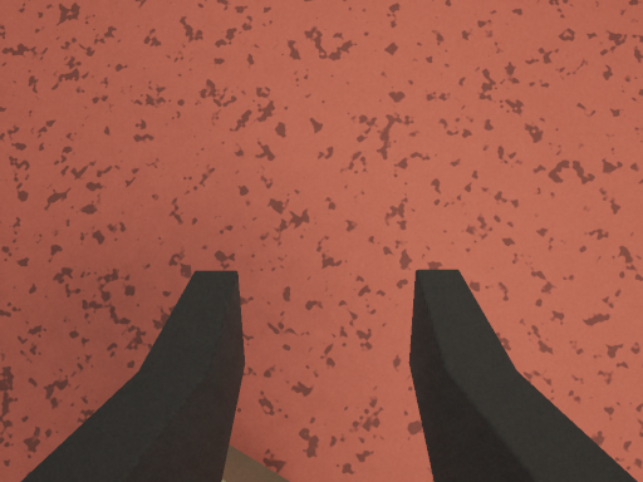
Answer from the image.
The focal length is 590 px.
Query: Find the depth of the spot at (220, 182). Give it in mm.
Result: Looks like 202 mm.
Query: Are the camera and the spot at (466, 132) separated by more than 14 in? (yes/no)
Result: No
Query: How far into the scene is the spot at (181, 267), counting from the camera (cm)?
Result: It's about 19.8 cm away.
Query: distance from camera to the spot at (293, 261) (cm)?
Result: I'd say 19.5 cm.
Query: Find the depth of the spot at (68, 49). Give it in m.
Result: It's about 0.216 m away.
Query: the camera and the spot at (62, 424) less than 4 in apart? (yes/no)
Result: No
